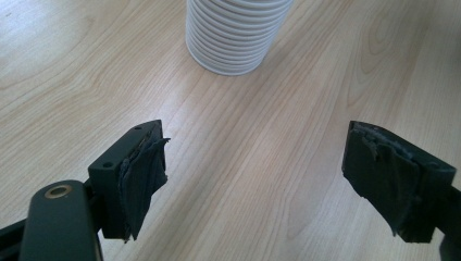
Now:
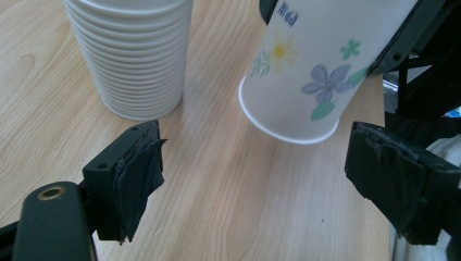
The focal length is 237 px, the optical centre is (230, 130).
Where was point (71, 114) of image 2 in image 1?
[157, 55]
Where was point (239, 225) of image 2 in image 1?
[303, 198]
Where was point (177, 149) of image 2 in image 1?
[252, 109]
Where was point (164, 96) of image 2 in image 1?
[253, 52]
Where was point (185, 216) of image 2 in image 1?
[252, 176]
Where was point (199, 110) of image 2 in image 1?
[278, 75]
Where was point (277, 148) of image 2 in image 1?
hidden
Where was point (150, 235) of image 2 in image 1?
[218, 185]
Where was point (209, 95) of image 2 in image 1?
[290, 62]
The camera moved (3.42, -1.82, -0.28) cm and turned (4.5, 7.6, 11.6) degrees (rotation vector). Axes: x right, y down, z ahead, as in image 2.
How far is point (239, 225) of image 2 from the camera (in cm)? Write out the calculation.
Match in image 1: (303, 198)
Lens distortion: small
Without the rotation = (303, 198) rotated by (-4.5, -7.6, -11.6) degrees = (285, 203)
Disparity in x = 285 - 239 = 46 px
Pixels from centre = 285 - 230 = 55 px
Depth = (focal length * move right - pixels from centre * move ahead) / disparity = (237 * 3.42 - 55 * (-0.28)) / 46 = (810.54 - (-15.4)) / 46 = 825.94 / 46 = 18.0 cm
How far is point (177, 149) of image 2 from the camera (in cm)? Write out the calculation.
Match in image 1: (252, 109)
Lens distortion: small
Without the rotation = (252, 109) rotated by (-4.5, -7.6, -11.6) degrees = (218, 127)
Disparity in x = 218 - 177 = 41 px
Pixels from centre = 218 - 230 = -12 px
Depth = (focal length * move right - pixels from centre * move ahead) / disparity = (237 * 3.42 - (-12) * (-0.28)) / 41 = (810.54 - 3.36) / 41 = 807.18 / 41 = 19.7 cm
